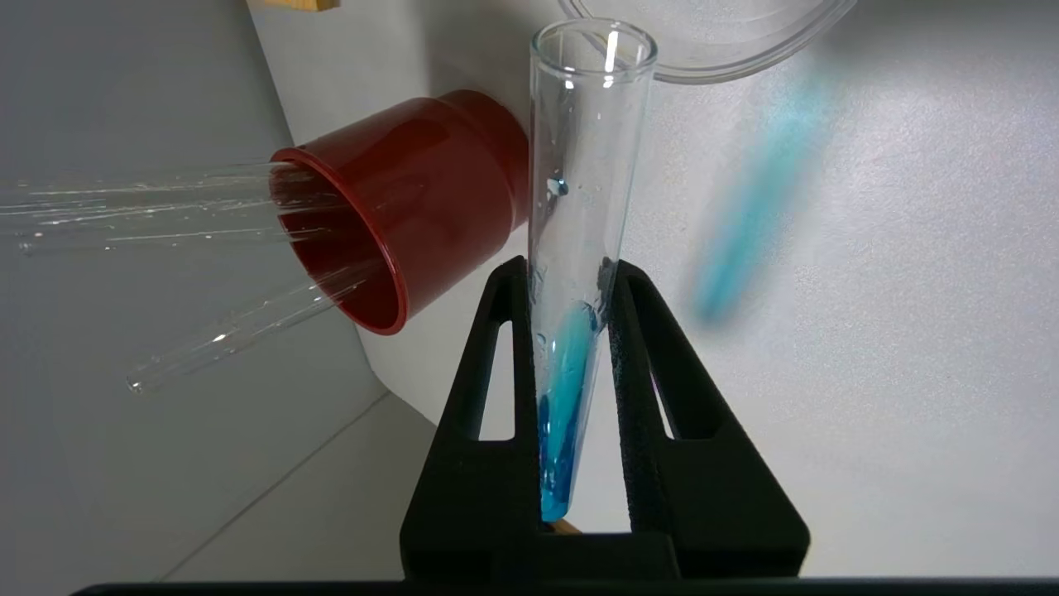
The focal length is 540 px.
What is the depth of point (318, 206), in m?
0.231
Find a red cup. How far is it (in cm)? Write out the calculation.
Pixel: (424, 166)
Endpoints: (378, 113), (446, 289)
Size in pixels = √((446 - 378)² + (289 - 113)²) = 189 px
True size ≈ 7.5 cm
Distance from the camera = focal length · true size / size in pixels = 540 · 7.5 / 189 = 21.4 cm
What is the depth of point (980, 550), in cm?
19.9
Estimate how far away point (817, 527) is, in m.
0.251
